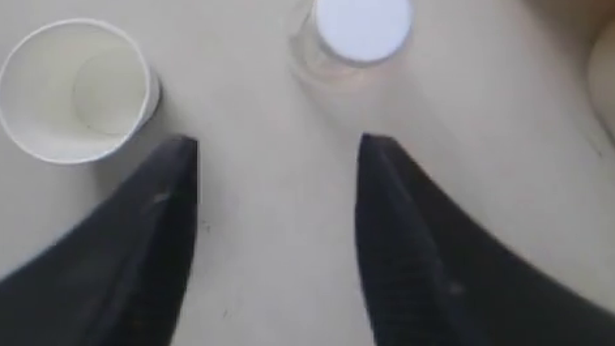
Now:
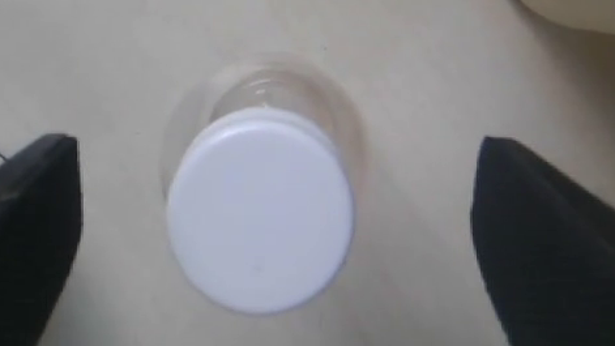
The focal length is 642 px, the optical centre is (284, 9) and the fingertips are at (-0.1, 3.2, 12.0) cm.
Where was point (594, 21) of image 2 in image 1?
out of view
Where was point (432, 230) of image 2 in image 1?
[445, 128]
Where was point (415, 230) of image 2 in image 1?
[433, 127]
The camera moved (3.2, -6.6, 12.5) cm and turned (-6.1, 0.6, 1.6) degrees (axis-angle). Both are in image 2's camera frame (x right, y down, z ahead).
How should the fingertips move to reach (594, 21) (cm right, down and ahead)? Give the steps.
Match in image 1: out of view, so can't triangulate
Estimated depth ≈ 22.3 cm
Right of the camera = (x - centre x) · depth / focal length = (594 - 284) · 22.3 / 642 = 10.8 cm
Down from the camera = (y - centre y) · depth / focal length = (21 - 9) · 22.3 / 642 = 0.4 cm
Offset = (right, down, depth) - fingertips = (10.8, 0.4, 22.3) - (-0.1, 3.2, 12.0) = (10.9, -2.8, 10.3) cm
Between the fingers? no
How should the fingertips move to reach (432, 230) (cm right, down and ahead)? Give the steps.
Match in image 1: (445, 128)
Lens distortion: small
With the camera's turn undone = (445, 128) rotated by (6.1, -0.6, -1.6) degrees = (438, 54)
Shift in y = 54 - 230 = -176 px
Pixels from centre = 54 - 9 = 45 px
Depth = (focal length · move down - pixels from centre · move ahead) / shift = (642 · (-6.6) - 45 · 12.5) / (-176) = (-4237.2 - 562.5) / (-176) = -4799.7 / (-176) = 27.3 cm
Right of the camera = (x - centre x) · depth / focal length = (432 - 284) · 27.3 / 642 = 6.3 cm
Down from the camera = (y - centre y) · depth / focal length = (230 - 9) · 27.3 / 642 = 9.4 cm
Offset = (right, down, depth) - fingertips = (6.3, 9.4, 27.3) - (-0.1, 3.2, 12.0) = (6.4, 6.2, 15.3) cm
Between the fingers? no
